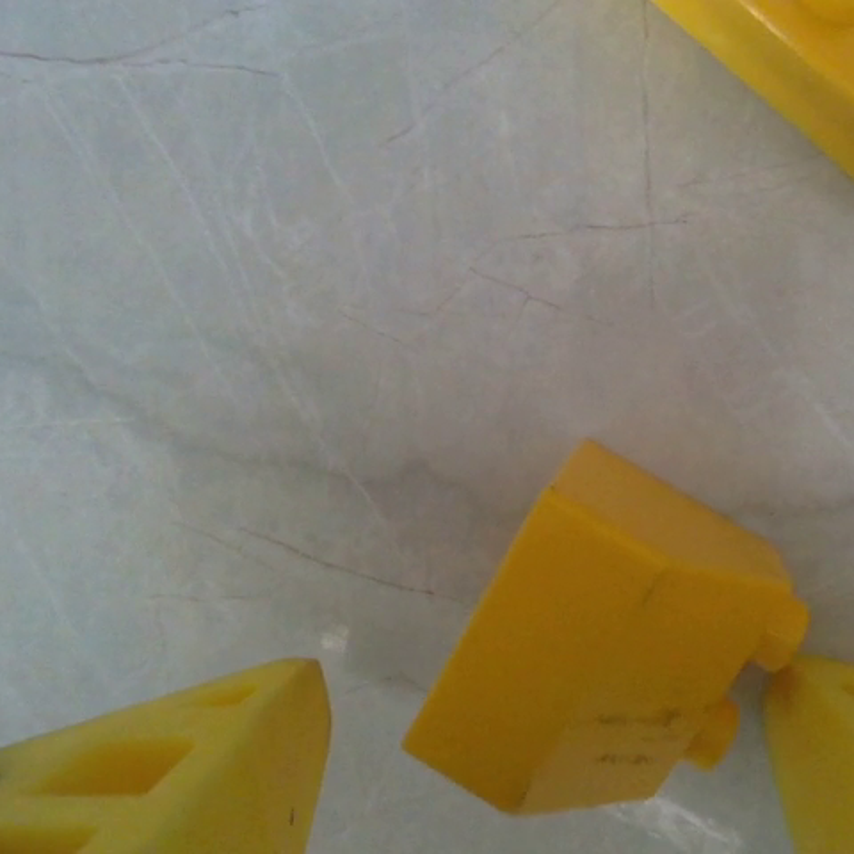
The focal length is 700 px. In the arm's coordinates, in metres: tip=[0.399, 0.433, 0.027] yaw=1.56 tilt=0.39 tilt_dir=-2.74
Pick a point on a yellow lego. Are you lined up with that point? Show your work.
Yellow lego: at (604, 659)
Going straight down, the gripper lands at: (543, 693)
Gap right in the picture ≈ 0.010 m
Gap up in the picture ≈ 0.016 m
Picture right, in the arm's axes = (cos(yaw), sin(yaw)) = (cos(1.56), sin(1.56)) = (0.011, 1.000)
Picture up, in the arm's axes = (-sin(yaw), cos(yaw)) = (-1.000, 0.011)
Move = gap right × picture right + gap up × picture up = 0.010 × (0.011, 1.000) + 0.016 × (-1.000, 0.011) = (-0.016, 0.010) m
Goal = tip + move = (0.399, 0.433) + (-0.016, 0.010) = (0.383, 0.443) m
Distance to move = √((-0.016)² + 0.010²) = 0.019 m
Lined up (within 0.02 m)? 0.019 < 0.02, so yes
